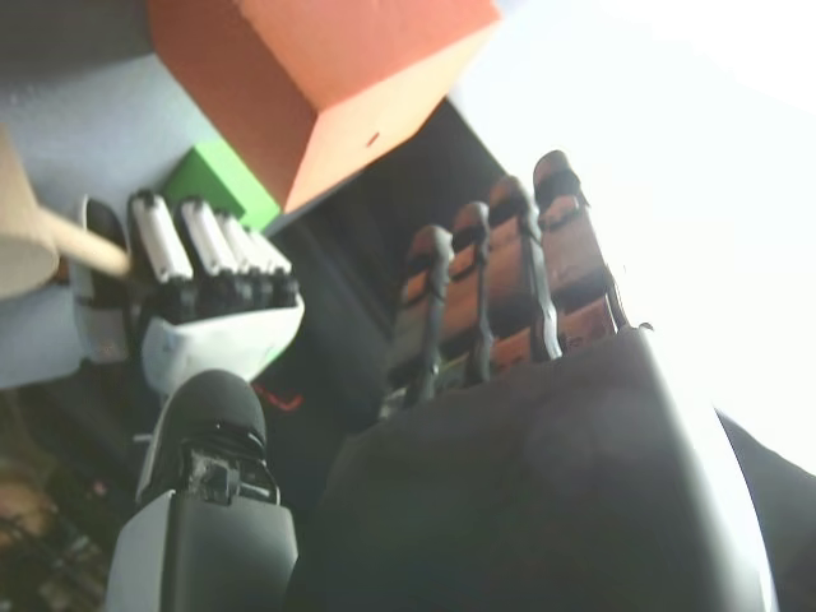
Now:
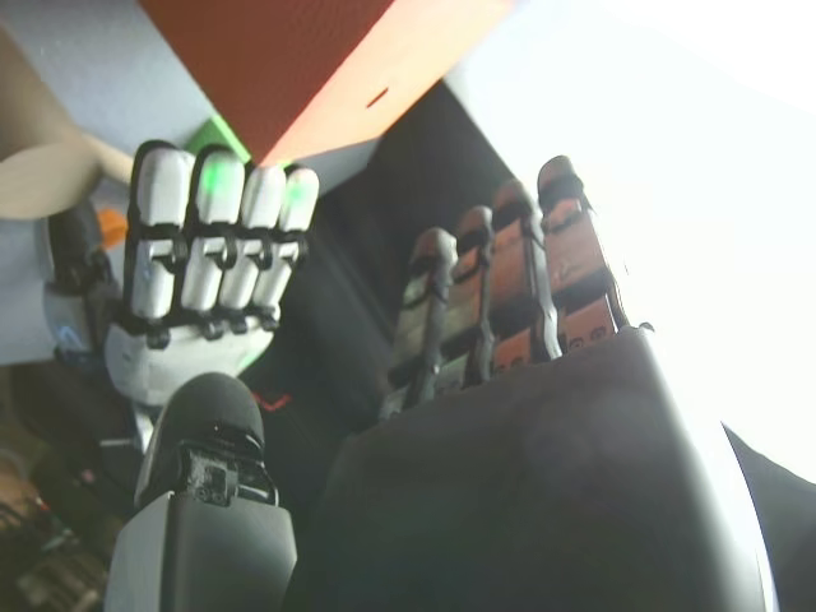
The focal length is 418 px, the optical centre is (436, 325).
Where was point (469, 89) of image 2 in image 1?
[461, 91]
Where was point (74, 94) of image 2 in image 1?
[54, 138]
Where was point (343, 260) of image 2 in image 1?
[342, 265]
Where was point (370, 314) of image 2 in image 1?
[371, 318]
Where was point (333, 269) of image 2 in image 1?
[333, 274]
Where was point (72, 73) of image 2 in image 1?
[49, 118]
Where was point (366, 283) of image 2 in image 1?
[366, 287]
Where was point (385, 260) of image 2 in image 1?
[385, 263]
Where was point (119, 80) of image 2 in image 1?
[98, 119]
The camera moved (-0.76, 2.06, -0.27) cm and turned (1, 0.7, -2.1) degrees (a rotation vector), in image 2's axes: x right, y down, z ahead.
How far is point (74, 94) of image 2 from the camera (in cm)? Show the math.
Same point in image 1: (54, 138)
Lens distortion: too large to triangulate
Estimated depth ~ 21.6 cm
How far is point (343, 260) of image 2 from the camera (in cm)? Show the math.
Same point in image 1: (342, 265)
Lens distortion: small
Corrected for the turn = (342, 265) rotated by (-1, -0.7, 2.1) degrees = (339, 269)
Parallax in y = 269 - 260 = 9 px, too small to triangulate
Estimated depth ~ 94.3 cm
